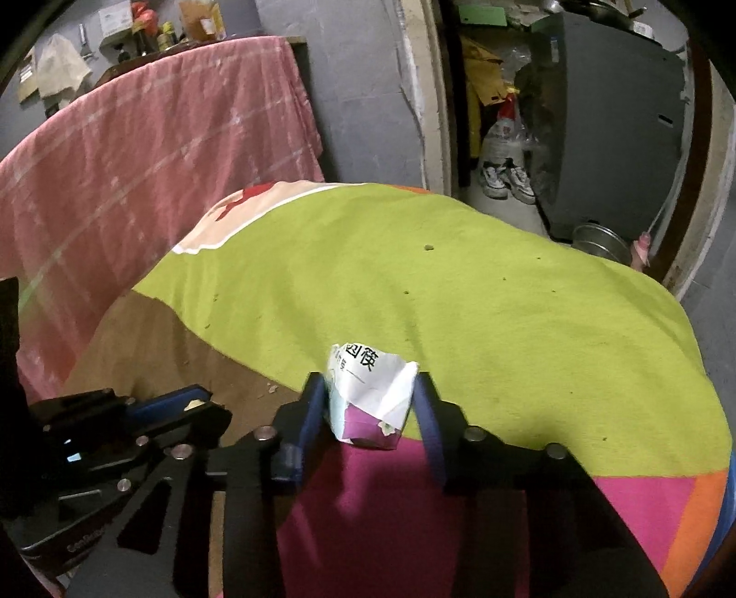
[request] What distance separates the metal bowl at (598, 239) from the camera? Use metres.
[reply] 0.649
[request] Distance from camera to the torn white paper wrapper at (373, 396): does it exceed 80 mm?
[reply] yes
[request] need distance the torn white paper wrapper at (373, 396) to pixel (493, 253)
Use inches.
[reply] 4.3
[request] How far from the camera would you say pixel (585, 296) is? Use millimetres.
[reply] 113
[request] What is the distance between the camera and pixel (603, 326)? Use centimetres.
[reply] 9.7
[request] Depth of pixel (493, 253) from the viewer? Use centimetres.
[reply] 15.4
